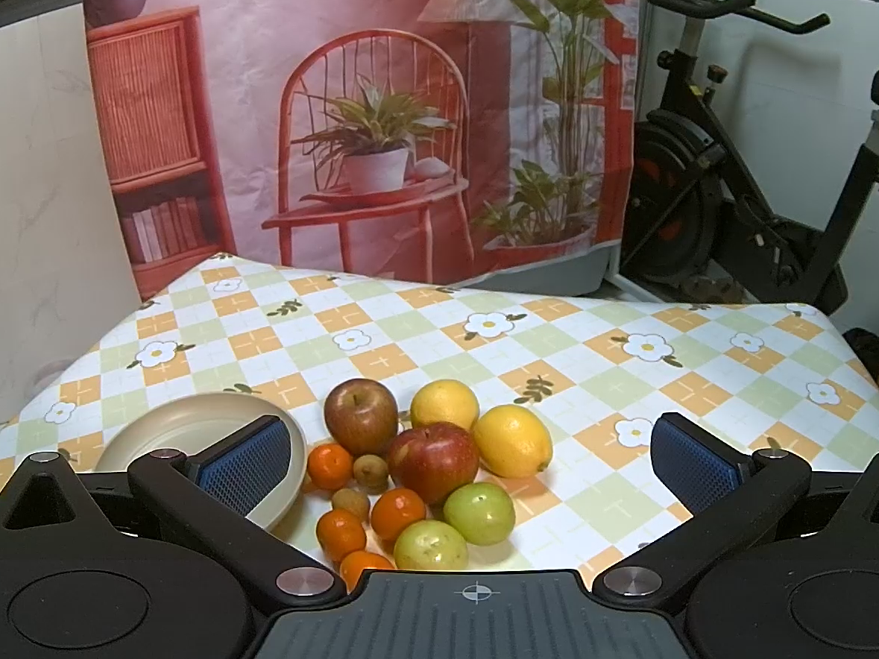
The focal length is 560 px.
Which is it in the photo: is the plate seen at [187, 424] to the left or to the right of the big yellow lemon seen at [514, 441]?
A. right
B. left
B
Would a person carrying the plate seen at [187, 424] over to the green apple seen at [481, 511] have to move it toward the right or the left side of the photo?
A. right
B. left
A
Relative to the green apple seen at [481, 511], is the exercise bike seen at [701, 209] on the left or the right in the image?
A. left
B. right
B
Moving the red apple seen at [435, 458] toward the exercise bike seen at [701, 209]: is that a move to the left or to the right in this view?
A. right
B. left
A
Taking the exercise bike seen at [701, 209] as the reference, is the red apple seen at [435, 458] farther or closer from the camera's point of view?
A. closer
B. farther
A
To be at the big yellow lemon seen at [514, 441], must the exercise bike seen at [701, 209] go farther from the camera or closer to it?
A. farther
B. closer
B
